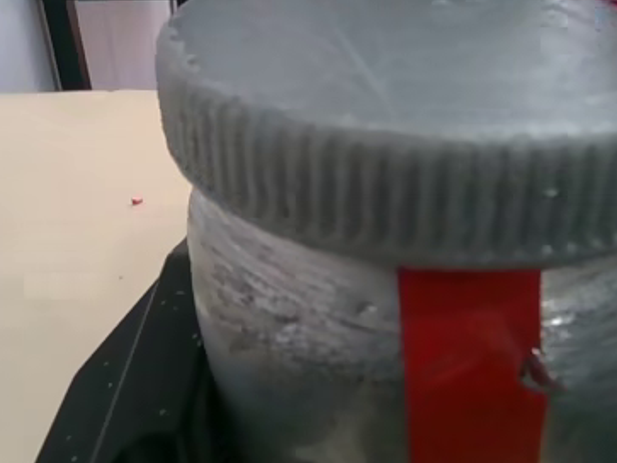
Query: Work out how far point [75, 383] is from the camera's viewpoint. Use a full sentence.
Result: From the viewpoint of this photo, point [75, 383] is 66 millimeters away.
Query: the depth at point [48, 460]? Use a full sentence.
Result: The depth at point [48, 460] is 60 millimeters.
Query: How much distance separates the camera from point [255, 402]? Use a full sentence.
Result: From the viewpoint of this photo, point [255, 402] is 62 millimeters away.
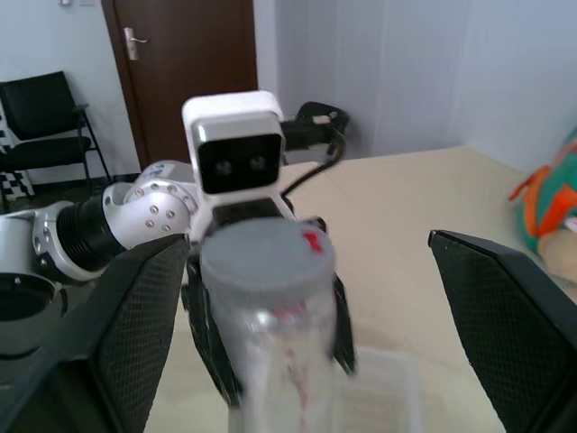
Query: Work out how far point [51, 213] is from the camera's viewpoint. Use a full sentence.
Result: From the viewpoint of this photo, point [51, 213] is 269 millimeters away.
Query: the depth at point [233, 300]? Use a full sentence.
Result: The depth at point [233, 300] is 107 millimeters.
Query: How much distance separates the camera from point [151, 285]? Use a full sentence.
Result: From the viewpoint of this photo, point [151, 285] is 75 millimeters away.
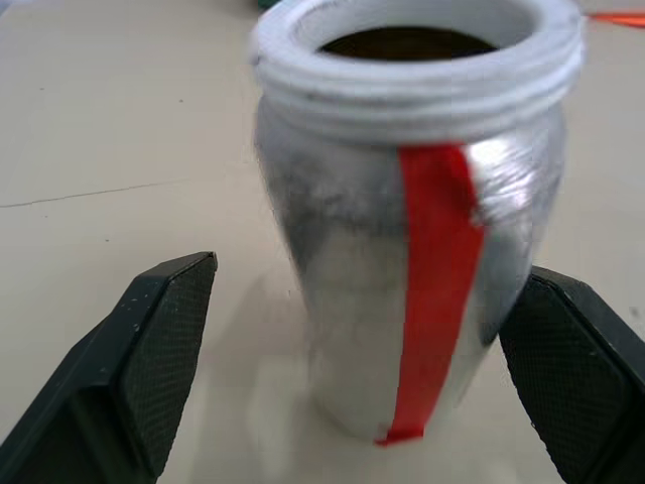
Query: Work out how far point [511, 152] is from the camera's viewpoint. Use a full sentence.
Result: From the viewpoint of this photo, point [511, 152] is 54 millimeters away.
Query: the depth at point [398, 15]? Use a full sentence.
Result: The depth at point [398, 15] is 64 millimeters.
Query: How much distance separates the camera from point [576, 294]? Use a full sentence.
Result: From the viewpoint of this photo, point [576, 294] is 66 millimeters away.
